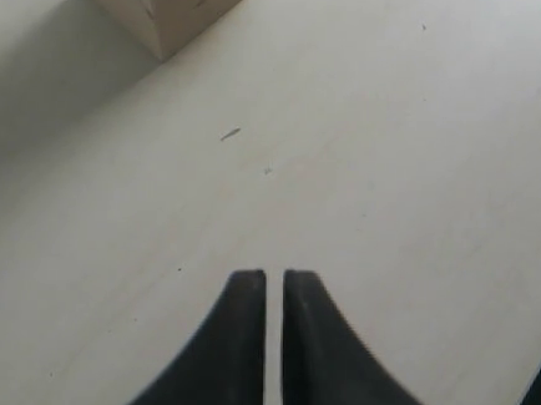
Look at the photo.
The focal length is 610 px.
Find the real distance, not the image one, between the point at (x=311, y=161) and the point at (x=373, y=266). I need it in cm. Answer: Somewhere around 7.1 centimetres.
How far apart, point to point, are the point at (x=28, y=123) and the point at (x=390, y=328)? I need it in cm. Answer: Roughly 24.0 centimetres.
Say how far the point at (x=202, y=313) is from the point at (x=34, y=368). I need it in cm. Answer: It comes to 8.8 centimetres.
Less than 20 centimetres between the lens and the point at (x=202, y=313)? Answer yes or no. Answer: No
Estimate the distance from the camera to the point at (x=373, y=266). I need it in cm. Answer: Roughly 35.2 centimetres.
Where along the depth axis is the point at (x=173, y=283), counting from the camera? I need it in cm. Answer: Close to 34.1 centimetres.
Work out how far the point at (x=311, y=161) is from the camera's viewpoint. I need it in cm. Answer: About 36.8 centimetres from the camera.
